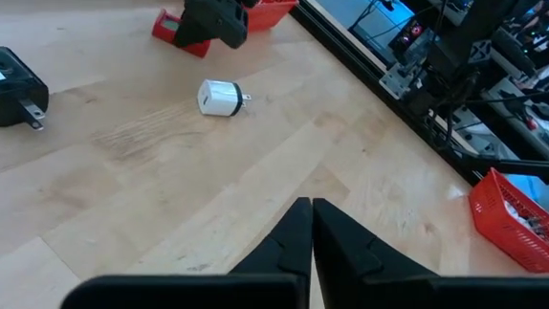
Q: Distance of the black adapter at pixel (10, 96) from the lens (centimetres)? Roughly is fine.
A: approx. 19 centimetres
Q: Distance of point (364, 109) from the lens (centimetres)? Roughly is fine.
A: approx. 51 centimetres
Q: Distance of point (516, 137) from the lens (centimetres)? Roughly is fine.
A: approx. 79 centimetres
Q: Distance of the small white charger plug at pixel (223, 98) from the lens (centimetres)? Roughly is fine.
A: approx. 30 centimetres
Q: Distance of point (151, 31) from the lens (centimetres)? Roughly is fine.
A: approx. 34 centimetres
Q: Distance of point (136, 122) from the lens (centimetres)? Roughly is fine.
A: approx. 26 centimetres
